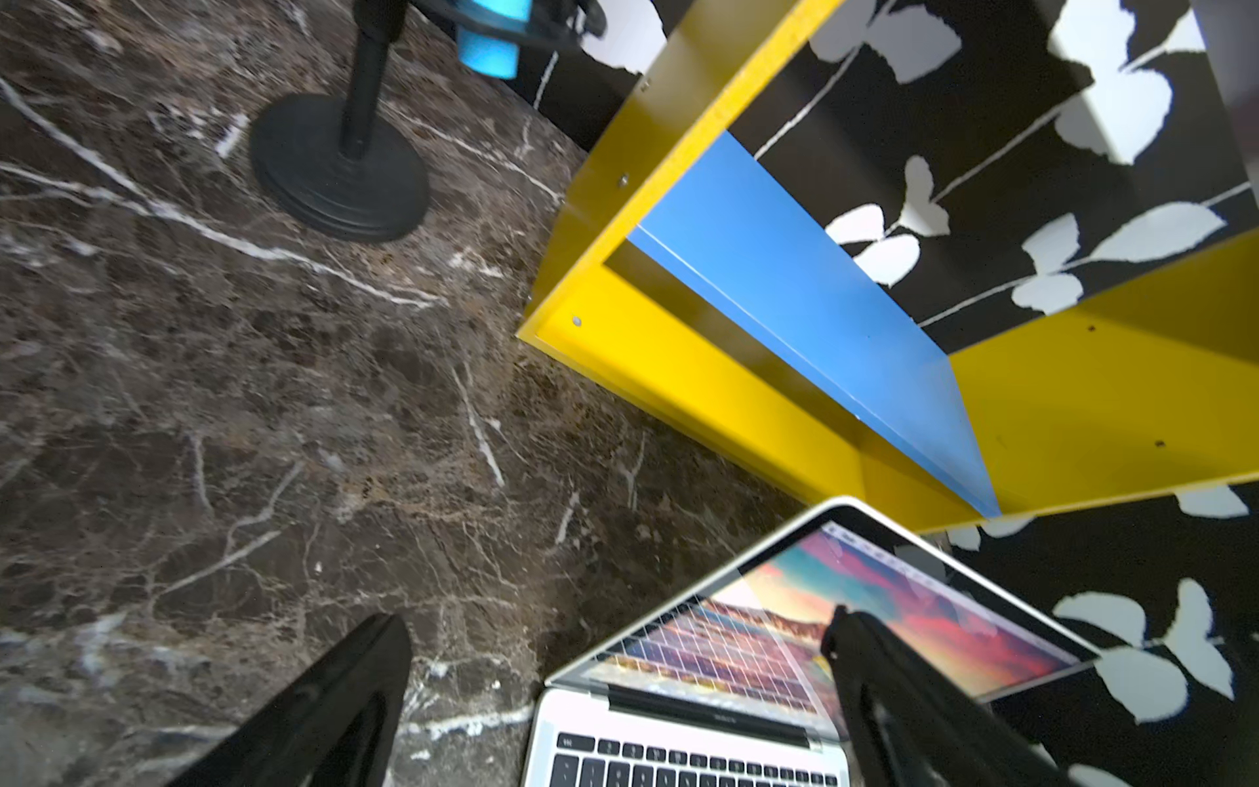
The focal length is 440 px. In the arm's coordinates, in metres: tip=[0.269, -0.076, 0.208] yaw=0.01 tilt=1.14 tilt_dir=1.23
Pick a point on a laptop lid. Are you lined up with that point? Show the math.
Laptop lid: pixel (719, 660)
Where the gripper would land if it went straight down: (393, 654)
Error right in the image ≈ 0.156 m
Error up in the image ≈ -0.002 m
Image right, in the arm's axes = (cos(yaw), sin(yaw)) = (cos(0.01), sin(0.01)) = (1.000, 0.010)
Image up, in the arm's axes = (-sin(yaw), cos(yaw)) = (-0.010, 1.000)
Move = error right × image right + error up × image up = 0.156 × (1.000, 0.010) + (-0.002) × (-0.010, 1.000) = (0.156, 0.000) m
Target = tip + move = (0.269, -0.076) + (0.156, 0.000) = (0.425, -0.076) m
Length of the move = √(0.156² + 0.000²) = 0.156 m
Lined up (within 0.02 m)? 0.156 ≥ 0.02, so no
